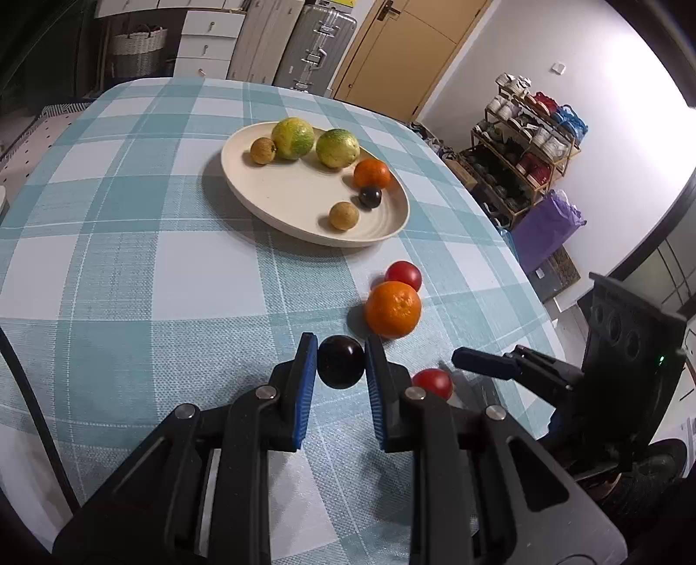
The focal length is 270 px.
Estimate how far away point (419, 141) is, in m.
0.554
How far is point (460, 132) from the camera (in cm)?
190.9
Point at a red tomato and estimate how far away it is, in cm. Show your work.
Pixel: (403, 274)
Edge pixels: (387, 268), (422, 279)
Size in pixels = sqrt((422 - 387)**2 + (279 - 268)**2) = 37 px
True size ~ 3.0 cm
Distance = focal length * true size / size in pixels = 270 * 3.0 / 37 = 21.9 cm
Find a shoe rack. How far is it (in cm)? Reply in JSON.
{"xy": [522, 152], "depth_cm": 128.4}
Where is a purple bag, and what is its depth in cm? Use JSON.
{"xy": [546, 226], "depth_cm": 114.0}
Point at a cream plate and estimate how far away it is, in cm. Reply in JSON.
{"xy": [305, 196], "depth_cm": 24.9}
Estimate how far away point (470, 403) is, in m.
0.187
